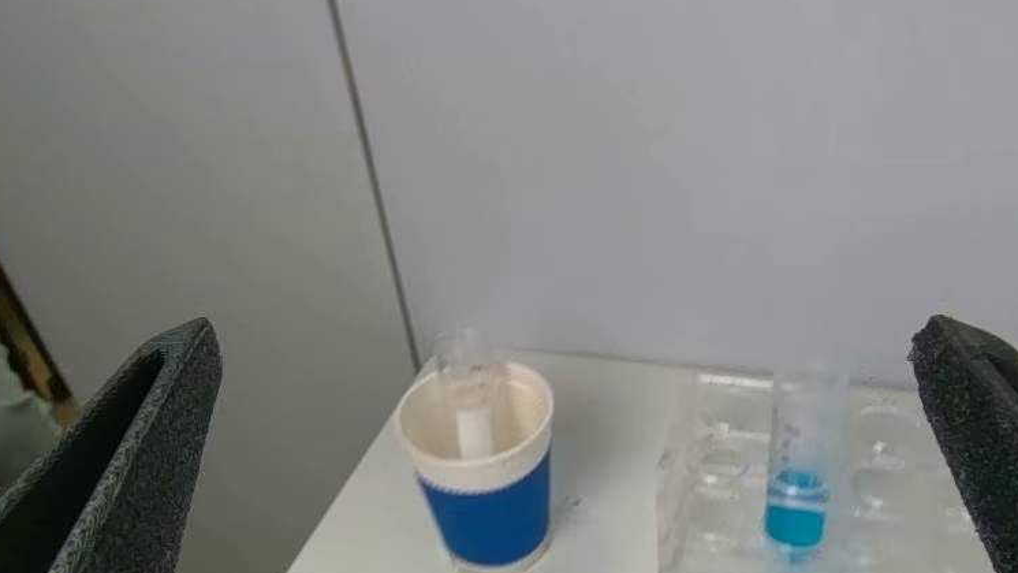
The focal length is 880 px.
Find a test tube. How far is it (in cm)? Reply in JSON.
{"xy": [793, 475], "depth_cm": 44.0}
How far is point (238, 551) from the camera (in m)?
1.020
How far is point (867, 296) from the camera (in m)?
0.527
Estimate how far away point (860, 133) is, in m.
0.467
